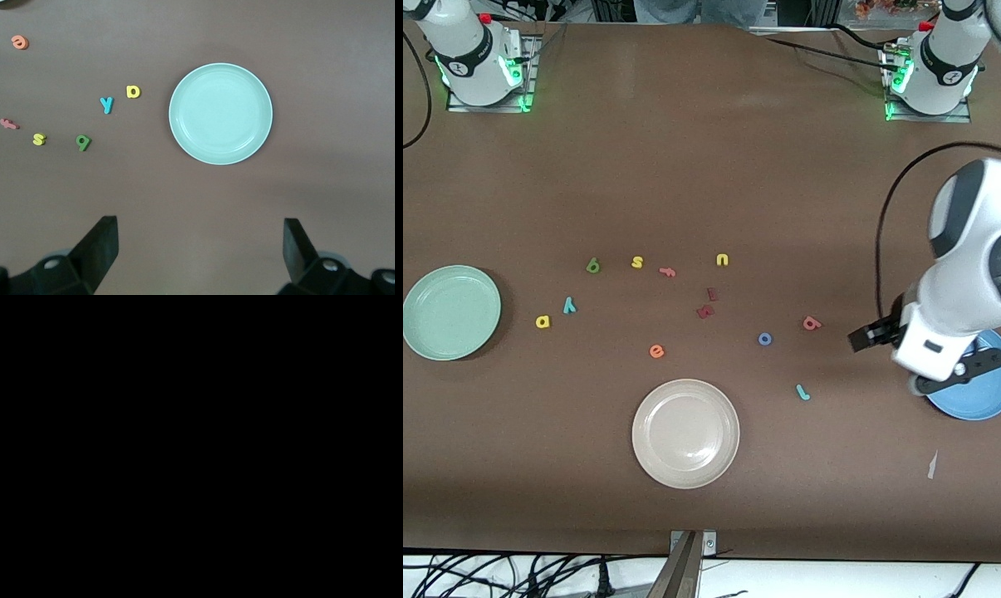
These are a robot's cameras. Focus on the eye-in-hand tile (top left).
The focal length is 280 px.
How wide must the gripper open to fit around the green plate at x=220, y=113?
200 mm
